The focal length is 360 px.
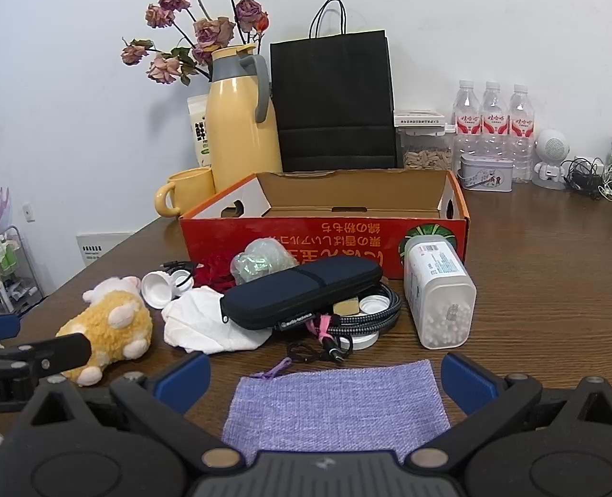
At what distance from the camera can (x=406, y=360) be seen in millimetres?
257

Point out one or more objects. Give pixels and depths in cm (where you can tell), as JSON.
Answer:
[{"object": "white cloth", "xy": [205, 324], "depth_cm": 31.0}, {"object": "braided cable", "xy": [364, 319]}, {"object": "purple woven pouch", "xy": [335, 403], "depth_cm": 22.5}, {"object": "black paper bag", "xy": [334, 103], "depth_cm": 69.2}, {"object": "dark zip case", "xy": [303, 290], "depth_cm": 28.3}, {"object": "red cardboard box", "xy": [326, 236], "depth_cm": 36.7}]

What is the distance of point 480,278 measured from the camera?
13.79 inches

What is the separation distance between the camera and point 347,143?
0.716 metres

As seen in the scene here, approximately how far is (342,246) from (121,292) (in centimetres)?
22.4

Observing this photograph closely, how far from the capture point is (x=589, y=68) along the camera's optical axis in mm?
555

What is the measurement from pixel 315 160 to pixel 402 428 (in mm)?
631

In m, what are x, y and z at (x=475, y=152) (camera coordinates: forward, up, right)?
(0.692, 0.214, 0.365)

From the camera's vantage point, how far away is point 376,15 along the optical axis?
2.225 feet

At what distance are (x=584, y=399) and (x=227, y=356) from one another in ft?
0.879

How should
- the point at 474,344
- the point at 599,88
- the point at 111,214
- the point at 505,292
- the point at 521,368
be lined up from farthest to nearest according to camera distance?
the point at 111,214
the point at 599,88
the point at 505,292
the point at 474,344
the point at 521,368

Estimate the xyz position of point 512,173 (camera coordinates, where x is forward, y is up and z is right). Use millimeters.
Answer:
(685, 174, 456)

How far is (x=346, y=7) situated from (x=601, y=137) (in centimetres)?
68.8

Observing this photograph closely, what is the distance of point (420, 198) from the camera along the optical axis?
0.543 m

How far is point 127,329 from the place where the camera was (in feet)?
0.898

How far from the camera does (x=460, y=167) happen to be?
2.225 ft

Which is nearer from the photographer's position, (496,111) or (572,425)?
(572,425)

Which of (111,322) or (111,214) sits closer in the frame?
(111,322)
